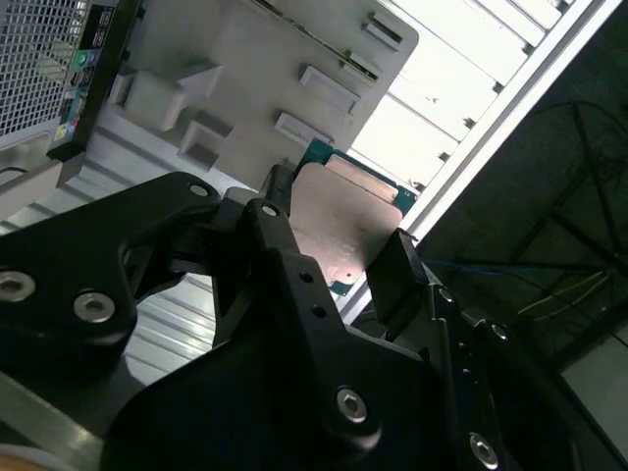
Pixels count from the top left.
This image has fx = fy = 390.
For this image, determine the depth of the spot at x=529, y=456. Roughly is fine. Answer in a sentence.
The estimated depth of the spot at x=529, y=456 from the camera is 3 in.

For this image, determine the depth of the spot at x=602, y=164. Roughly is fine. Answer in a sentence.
The estimated depth of the spot at x=602, y=164 from the camera is 49 in.

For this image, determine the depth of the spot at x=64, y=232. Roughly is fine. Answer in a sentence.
The estimated depth of the spot at x=64, y=232 from the camera is 3 in.

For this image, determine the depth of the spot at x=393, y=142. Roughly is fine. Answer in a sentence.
The estimated depth of the spot at x=393, y=142 from the camera is 15 in.

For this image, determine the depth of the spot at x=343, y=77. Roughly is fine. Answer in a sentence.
The estimated depth of the spot at x=343, y=77 from the camera is 14 in.

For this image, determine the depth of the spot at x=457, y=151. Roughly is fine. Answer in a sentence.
The estimated depth of the spot at x=457, y=151 from the camera is 16 in.

